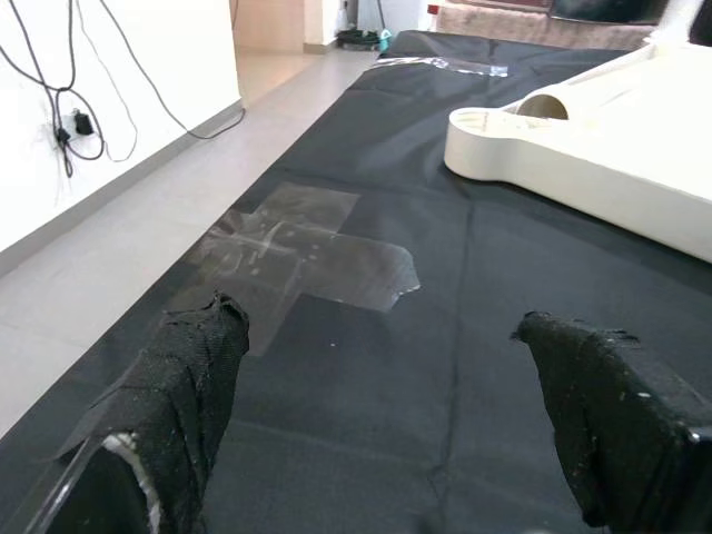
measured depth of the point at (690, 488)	2.4 in
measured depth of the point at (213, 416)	3.1 in
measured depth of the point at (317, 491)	6.4 in
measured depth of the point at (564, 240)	11.4 in
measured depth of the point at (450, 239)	11.2 in
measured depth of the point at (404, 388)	7.8 in
